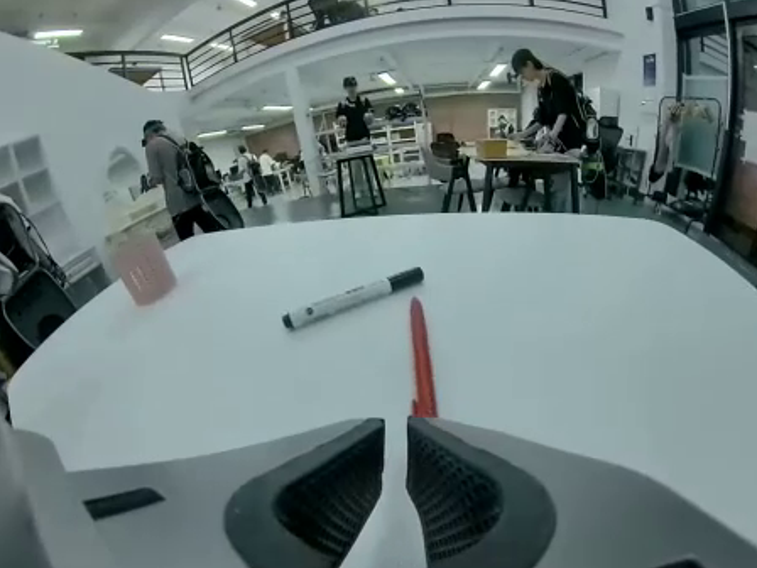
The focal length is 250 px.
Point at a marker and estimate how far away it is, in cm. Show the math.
Location: (353, 298)
Opposite edges: (283, 324), (422, 273)
Apparent size = √((422 − 283)² + (324 − 273)²) = 148 px
Real size ≈ 14.5 cm
Distance from the camera = focal length × real size ÷ apparent size = 250 × 14.5 ÷ 148 = 24.5 cm
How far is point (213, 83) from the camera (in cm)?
332.8
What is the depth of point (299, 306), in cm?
26.2
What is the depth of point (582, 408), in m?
0.133
